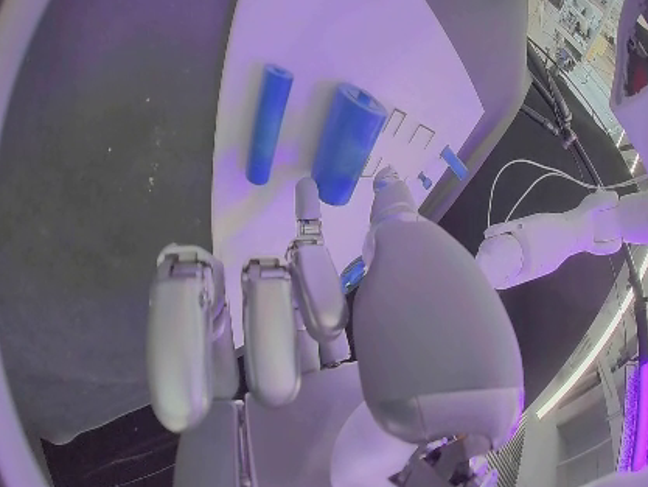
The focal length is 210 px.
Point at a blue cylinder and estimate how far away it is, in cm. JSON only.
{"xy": [356, 119], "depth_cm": 10.3}
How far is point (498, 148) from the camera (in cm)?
61.3
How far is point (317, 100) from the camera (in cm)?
11.1
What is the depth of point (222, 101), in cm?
7.8
